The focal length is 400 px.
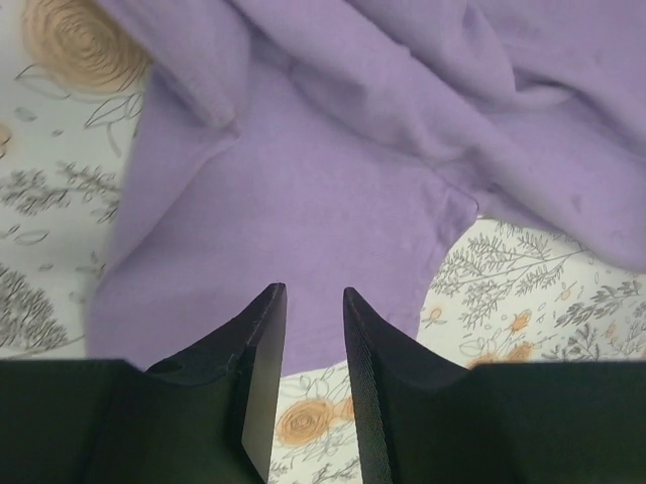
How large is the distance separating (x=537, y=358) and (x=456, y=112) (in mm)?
260

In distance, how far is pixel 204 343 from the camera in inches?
3.51

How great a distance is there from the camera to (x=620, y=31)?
0.769 feet

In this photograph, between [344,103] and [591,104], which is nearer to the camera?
[344,103]

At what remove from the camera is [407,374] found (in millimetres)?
69

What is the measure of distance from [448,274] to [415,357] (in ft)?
0.620

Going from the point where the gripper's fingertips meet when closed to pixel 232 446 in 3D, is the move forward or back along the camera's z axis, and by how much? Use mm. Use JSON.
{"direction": "back", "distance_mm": 87}

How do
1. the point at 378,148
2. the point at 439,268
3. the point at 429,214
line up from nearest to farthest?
the point at 378,148 < the point at 429,214 < the point at 439,268

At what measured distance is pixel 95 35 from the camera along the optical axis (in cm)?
14.1

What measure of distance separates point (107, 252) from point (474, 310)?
9.28 inches

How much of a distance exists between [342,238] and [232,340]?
13.1 cm

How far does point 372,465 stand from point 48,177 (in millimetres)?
155

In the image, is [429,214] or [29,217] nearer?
[29,217]

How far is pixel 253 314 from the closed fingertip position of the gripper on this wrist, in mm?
43

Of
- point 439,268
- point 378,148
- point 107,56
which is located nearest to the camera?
point 107,56

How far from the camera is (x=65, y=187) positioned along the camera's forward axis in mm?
156

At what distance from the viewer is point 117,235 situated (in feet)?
0.558

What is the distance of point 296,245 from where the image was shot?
20.5 centimetres

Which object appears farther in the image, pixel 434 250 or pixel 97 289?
pixel 434 250

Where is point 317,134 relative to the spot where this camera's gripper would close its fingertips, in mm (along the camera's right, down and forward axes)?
(2, -70, 37)

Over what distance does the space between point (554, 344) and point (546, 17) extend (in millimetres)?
260

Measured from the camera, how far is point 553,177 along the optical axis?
0.855 feet

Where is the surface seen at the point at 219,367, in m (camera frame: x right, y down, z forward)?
(-0.017, 0.022, 0.072)

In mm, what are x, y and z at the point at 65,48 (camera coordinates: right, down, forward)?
(-89, -70, 139)

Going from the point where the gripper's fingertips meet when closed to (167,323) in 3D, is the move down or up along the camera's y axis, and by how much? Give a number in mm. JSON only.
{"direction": "down", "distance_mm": 20}

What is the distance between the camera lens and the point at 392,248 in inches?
9.07

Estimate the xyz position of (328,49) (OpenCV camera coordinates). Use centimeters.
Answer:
(0.5, -7.1, 14.3)
